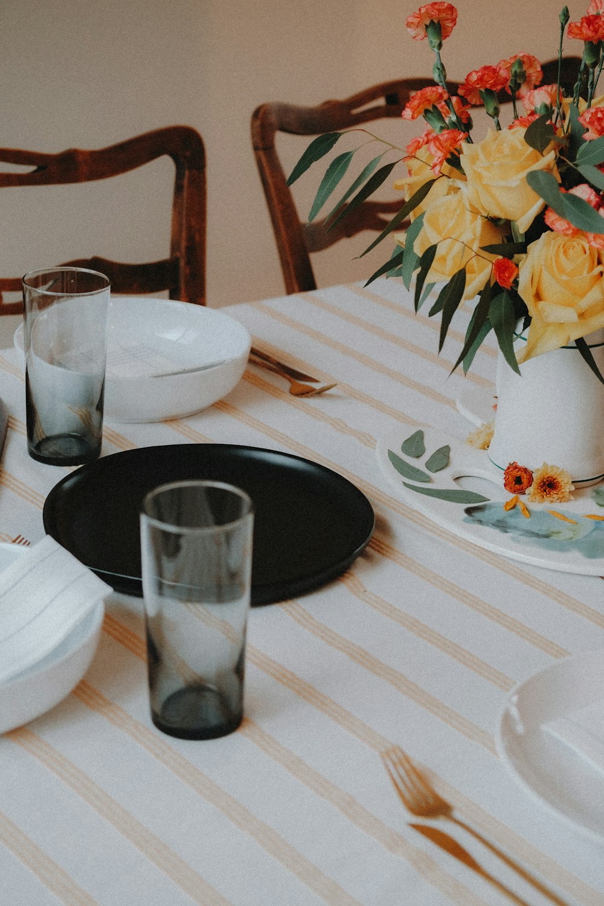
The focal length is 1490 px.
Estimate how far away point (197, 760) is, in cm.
93.5
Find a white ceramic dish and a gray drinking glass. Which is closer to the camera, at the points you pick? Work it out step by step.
White ceramic dish: at (167, 358), depth ≈ 142.7 cm
Gray drinking glass: at (197, 605), depth ≈ 91.1 cm
Depths: 91.1 < 142.7
Closer: gray drinking glass
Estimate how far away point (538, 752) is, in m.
0.95
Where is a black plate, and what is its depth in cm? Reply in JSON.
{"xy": [277, 493], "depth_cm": 120.3}
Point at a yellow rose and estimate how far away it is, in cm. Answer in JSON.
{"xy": [458, 241], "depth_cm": 111.7}
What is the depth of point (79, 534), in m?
1.12
